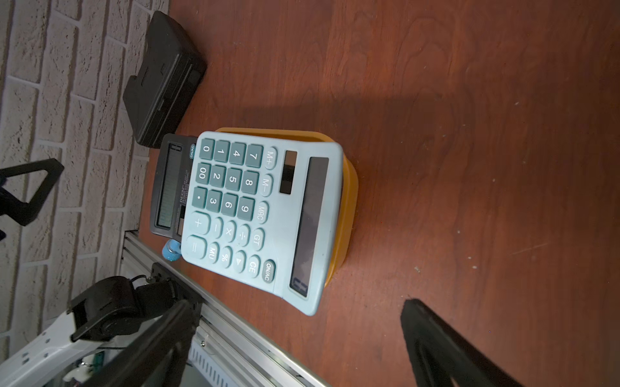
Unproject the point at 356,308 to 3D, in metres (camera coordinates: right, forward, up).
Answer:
(0.066, 0.250, -0.128)

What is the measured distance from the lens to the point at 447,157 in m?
0.212

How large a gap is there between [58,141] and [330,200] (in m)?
0.684

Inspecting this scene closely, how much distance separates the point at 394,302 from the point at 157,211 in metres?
0.295

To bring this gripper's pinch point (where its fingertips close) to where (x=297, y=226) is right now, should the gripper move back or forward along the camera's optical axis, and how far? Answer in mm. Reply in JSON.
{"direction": "forward", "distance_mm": 95}

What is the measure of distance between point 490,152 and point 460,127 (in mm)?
32

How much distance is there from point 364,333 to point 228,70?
453 mm

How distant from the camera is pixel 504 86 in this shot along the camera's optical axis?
19.3 centimetres

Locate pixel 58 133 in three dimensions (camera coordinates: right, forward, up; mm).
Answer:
(-562, 507, 122)

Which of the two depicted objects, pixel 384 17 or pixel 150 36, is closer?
pixel 384 17

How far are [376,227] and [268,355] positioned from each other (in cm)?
23.8

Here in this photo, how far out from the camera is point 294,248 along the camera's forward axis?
189 millimetres

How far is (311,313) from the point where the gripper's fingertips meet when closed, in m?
0.092

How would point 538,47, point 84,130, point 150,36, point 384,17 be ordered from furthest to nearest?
point 84,130 > point 150,36 > point 384,17 > point 538,47

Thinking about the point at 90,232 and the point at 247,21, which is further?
the point at 90,232

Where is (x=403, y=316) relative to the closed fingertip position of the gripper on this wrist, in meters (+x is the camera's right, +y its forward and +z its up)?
(0.047, 0.005, -0.004)

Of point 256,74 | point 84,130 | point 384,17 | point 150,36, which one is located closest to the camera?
point 384,17

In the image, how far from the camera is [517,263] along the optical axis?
7.09 inches

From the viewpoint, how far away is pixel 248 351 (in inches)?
13.23

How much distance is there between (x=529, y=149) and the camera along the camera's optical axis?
18.1cm

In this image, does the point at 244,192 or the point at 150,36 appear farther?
the point at 150,36

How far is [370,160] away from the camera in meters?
0.254

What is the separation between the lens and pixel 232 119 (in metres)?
0.400

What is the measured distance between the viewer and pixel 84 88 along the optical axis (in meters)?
0.532

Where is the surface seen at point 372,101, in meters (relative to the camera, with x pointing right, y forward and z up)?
(0.087, 0.258, 0.098)

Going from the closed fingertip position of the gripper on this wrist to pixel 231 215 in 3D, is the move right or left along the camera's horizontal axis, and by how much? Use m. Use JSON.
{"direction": "left", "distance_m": 0.065}

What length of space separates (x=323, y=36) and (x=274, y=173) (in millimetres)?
221
